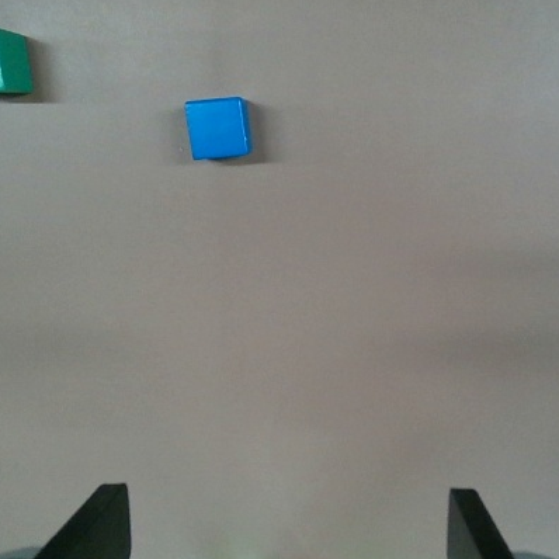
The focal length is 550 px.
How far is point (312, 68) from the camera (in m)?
0.50
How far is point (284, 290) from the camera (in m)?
0.56
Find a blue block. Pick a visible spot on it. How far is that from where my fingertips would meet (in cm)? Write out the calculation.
Where the fingertips would meet: pixel (294, 500), depth ≈ 16.4 cm
Blue block: pixel (216, 121), depth ≈ 46.5 cm
Ahead = object depth − fingertip depth = 46.5 − 16.4 = 30.1 cm
Right of the fingertips ≈ -8.7 cm
Down from the fingertips ≈ -21.5 cm
Distance = √(ahead² + right² + down²) = √(30.1² + (-8.7)² + (-21.5)²) = 38.0 cm
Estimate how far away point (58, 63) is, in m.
0.49
